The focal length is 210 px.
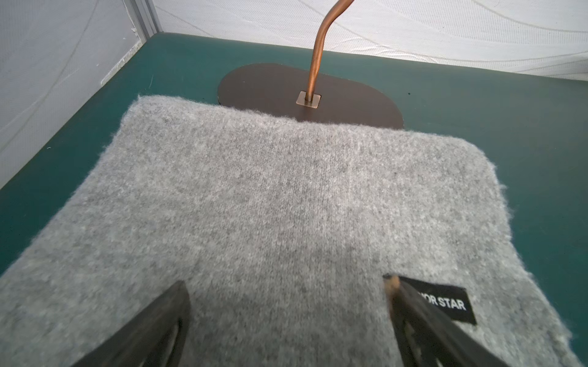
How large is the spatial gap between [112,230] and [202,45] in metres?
0.308

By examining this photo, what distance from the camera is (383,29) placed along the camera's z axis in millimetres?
343

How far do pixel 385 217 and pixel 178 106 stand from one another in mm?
184

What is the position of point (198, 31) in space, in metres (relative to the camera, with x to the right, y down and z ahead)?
(-0.156, -0.232, 0.344)

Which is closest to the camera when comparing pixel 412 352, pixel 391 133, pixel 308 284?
pixel 412 352

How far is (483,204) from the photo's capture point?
0.137 meters

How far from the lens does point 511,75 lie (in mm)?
351

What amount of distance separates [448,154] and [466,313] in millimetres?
99

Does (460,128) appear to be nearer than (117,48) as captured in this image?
Yes

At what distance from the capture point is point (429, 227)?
0.134 metres

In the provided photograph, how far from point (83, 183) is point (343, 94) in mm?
253

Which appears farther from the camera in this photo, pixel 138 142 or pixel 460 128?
pixel 460 128

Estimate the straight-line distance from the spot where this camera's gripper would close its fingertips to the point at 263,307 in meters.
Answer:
0.019

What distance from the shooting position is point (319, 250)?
0.121 m

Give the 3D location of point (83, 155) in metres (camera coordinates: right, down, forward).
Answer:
(-0.194, -0.020, 0.191)

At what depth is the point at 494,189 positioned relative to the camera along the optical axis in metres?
0.140

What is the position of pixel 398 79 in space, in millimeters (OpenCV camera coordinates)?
(163, -143, 313)

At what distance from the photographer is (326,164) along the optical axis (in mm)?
152

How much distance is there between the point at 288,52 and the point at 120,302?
346 mm

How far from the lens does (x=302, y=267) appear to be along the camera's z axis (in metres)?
0.115

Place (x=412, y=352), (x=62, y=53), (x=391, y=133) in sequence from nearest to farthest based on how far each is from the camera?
(x=412, y=352) < (x=391, y=133) < (x=62, y=53)

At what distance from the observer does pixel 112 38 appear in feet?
0.974

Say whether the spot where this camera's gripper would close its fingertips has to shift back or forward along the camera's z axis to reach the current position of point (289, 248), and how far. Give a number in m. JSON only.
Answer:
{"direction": "forward", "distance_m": 0.025}

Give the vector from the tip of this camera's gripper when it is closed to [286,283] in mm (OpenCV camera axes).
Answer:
(-3, 2, 15)

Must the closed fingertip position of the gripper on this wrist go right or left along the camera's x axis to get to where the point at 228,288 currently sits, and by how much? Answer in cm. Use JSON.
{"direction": "left", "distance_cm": 3.3}

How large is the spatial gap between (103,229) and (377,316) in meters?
0.163

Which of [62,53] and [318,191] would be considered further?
[62,53]
